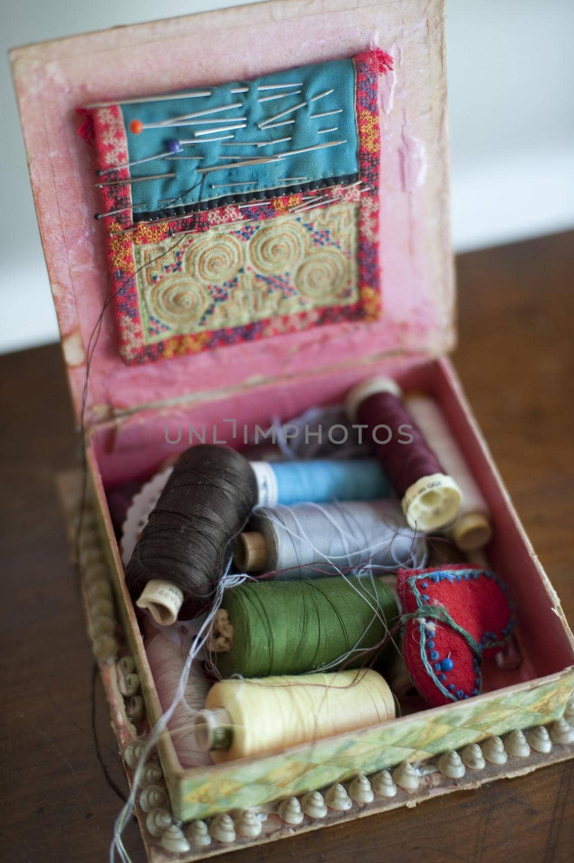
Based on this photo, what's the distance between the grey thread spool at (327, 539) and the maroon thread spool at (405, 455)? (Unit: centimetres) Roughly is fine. 4
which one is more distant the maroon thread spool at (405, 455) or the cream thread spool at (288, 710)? maroon thread spool
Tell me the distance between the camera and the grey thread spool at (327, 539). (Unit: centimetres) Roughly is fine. 48
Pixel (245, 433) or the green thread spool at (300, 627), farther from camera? pixel (245, 433)
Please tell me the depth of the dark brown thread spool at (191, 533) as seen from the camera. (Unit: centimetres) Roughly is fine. 46
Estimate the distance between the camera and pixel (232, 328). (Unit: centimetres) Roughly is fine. 50
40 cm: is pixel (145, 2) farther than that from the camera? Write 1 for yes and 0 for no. 1
